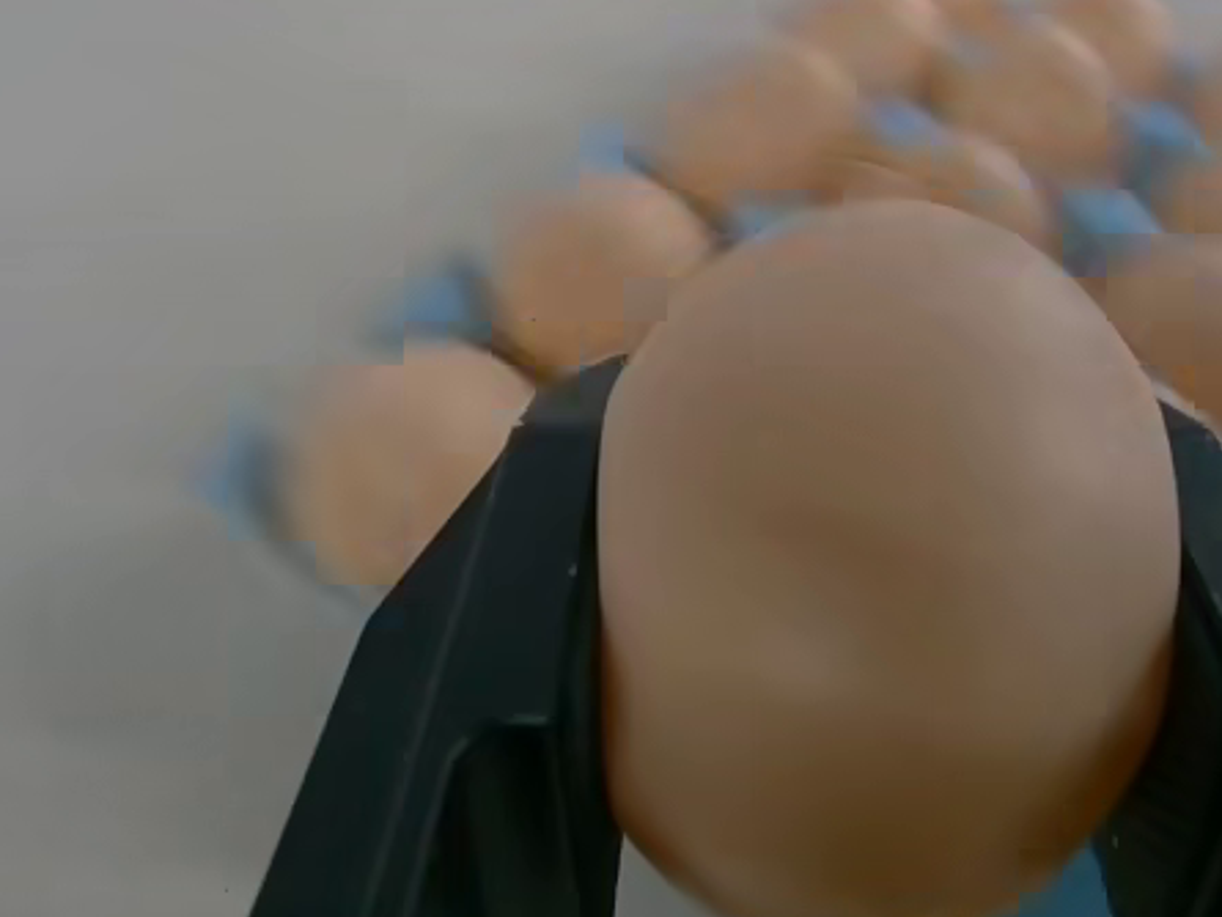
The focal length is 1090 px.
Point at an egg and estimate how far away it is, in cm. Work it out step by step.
Location: (885, 487)
Edges: (602, 580), (1176, 580)
Span in pixels = 1176 - 602 = 574 px
Real span ~ 3.5 cm
Depth = focal length * real span / span in pixels = 1090 * 3.5 / 574 = 6.6 cm
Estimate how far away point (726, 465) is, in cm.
6.3
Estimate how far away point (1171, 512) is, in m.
0.07
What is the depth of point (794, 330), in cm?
6.6
